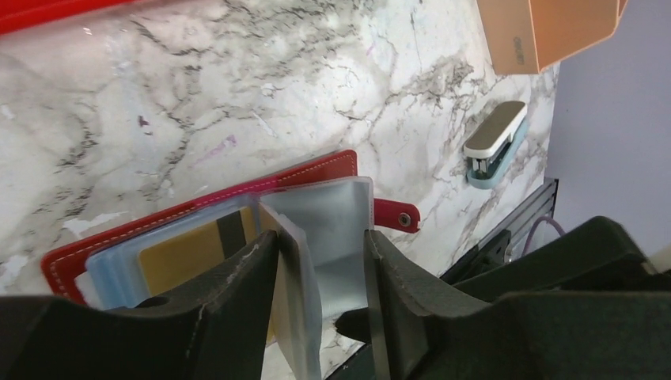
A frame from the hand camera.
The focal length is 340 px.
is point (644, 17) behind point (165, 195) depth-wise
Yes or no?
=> yes
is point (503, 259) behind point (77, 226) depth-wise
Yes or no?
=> yes
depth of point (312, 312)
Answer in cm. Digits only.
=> 14.0
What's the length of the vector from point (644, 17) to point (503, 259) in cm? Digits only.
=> 37.3
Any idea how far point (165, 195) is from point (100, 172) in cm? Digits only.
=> 2.6
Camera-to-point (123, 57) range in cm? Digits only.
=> 12.7
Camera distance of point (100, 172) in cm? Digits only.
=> 13.0
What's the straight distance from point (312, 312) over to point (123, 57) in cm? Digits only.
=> 12.2
